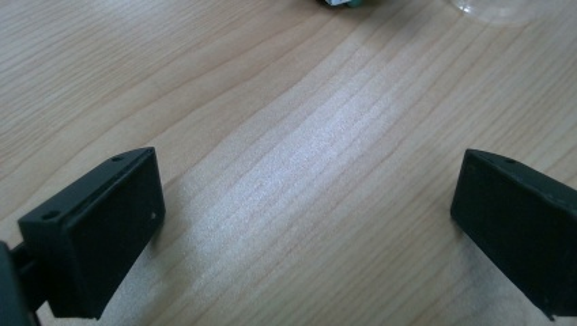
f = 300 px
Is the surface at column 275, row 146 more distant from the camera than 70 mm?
Yes.

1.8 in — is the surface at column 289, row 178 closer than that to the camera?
No.

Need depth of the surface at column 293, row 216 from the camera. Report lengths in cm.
10

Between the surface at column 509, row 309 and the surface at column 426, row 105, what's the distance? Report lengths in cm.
7

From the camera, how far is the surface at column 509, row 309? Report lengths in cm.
9

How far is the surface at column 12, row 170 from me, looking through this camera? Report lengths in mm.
103

